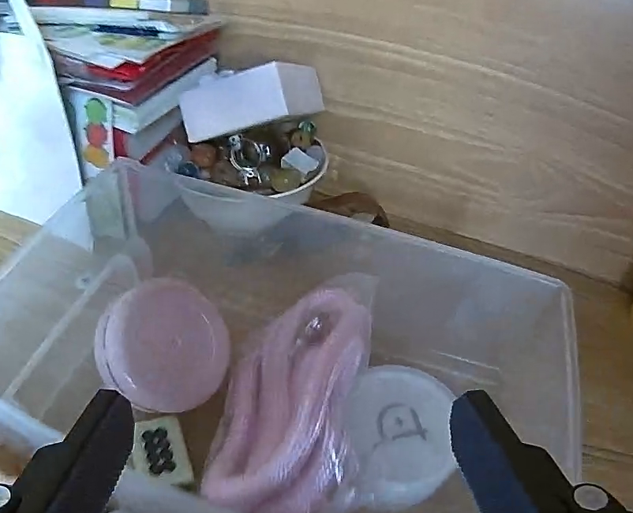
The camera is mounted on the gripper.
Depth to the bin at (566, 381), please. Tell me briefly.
About 7.1 inches.
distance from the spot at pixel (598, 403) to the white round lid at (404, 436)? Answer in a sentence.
It comes to 5.9 inches.
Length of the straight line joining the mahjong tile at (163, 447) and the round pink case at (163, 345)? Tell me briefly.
Estimated: 1.8 inches.
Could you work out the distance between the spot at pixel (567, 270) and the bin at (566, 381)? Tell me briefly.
Approximately 7.8 inches.
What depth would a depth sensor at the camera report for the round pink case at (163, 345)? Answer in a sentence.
That's 7.8 inches.
